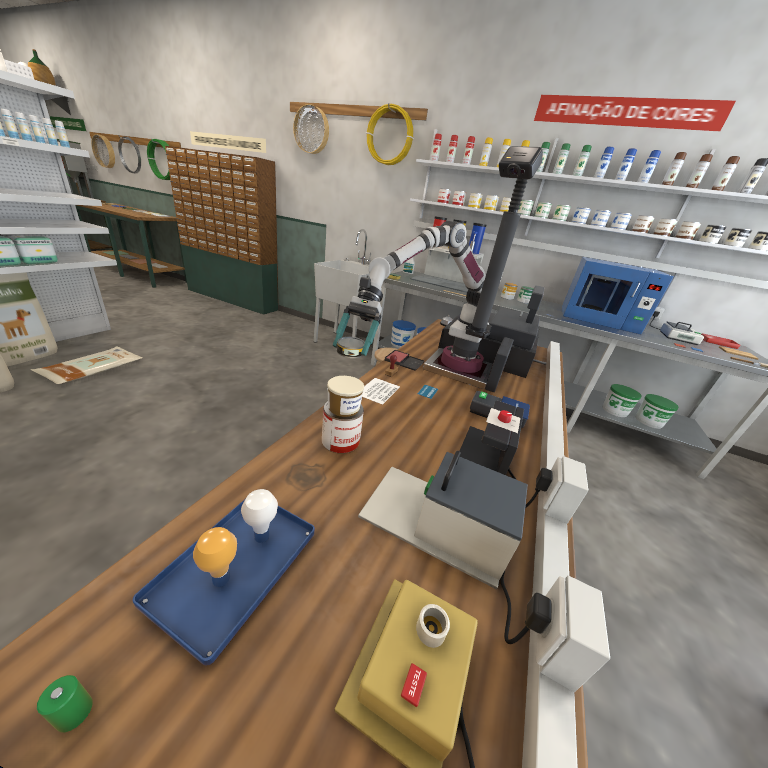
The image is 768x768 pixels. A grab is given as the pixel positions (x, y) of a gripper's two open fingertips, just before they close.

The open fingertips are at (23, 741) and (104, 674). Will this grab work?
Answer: Yes

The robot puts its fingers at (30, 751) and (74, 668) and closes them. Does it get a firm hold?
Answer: Yes

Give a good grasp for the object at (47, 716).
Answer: [[34, 734], [94, 676]]

